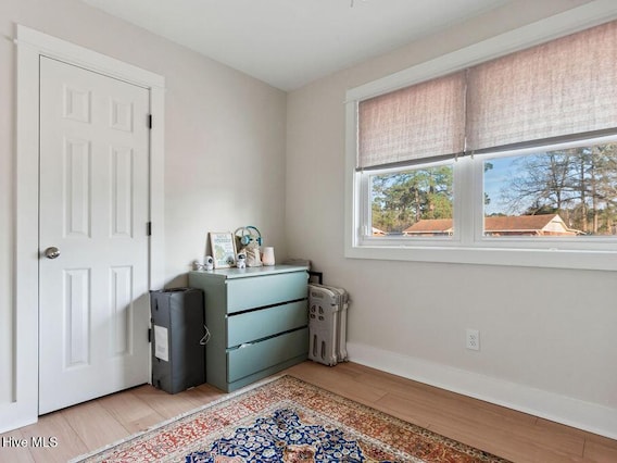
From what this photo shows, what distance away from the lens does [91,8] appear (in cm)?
214

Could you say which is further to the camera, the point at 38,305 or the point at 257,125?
the point at 257,125

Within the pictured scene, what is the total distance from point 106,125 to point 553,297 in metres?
2.89

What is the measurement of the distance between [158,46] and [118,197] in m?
1.13

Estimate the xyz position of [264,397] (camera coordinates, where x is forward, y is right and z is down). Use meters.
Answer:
(2.22, -0.28, 1.05)

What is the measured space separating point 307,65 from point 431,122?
1.16 m

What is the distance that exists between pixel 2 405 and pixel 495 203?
306 centimetres

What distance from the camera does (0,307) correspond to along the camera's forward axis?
1.83m

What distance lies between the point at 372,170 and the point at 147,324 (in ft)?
6.72

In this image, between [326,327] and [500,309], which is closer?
[500,309]

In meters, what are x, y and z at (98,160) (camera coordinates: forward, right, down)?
(2.18, -1.33, -0.45)

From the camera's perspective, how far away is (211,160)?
2816 mm

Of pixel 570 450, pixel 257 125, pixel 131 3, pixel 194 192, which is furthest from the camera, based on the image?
pixel 257 125

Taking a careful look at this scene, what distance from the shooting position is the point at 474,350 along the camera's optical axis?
89.4 inches

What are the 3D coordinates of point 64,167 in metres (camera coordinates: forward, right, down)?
(2.05, -1.45, -0.38)

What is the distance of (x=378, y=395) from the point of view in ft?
7.45

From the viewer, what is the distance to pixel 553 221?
2070mm

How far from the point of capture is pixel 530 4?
2064mm

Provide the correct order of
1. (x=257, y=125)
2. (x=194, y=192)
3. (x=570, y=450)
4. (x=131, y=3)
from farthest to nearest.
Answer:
(x=257, y=125) → (x=194, y=192) → (x=131, y=3) → (x=570, y=450)

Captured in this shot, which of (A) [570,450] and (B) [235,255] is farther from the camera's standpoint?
(B) [235,255]

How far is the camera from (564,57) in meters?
1.98

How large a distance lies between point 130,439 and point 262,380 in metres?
0.93

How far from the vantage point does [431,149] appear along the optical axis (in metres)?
2.51
